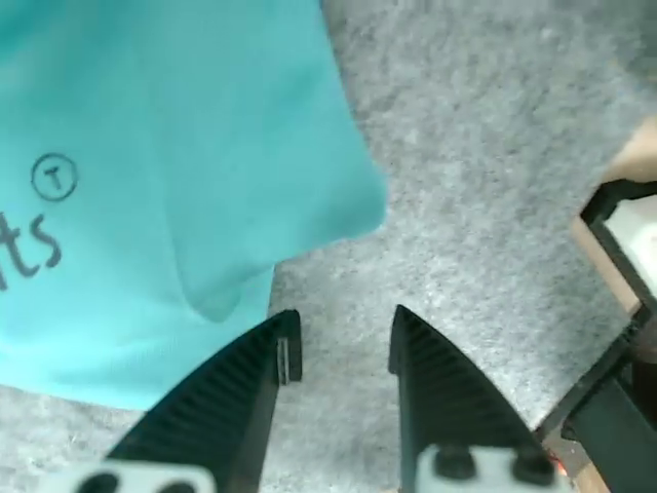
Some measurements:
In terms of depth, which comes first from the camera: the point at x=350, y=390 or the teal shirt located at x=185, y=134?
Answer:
the teal shirt located at x=185, y=134
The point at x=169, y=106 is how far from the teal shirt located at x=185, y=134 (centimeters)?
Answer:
0.8 centimeters
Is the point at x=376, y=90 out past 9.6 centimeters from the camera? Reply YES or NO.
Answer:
YES
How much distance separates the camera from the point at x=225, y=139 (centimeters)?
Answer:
13.5 centimeters
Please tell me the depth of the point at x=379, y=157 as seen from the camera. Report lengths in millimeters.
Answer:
143 millimeters
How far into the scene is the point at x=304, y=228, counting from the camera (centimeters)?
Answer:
15.3 centimeters
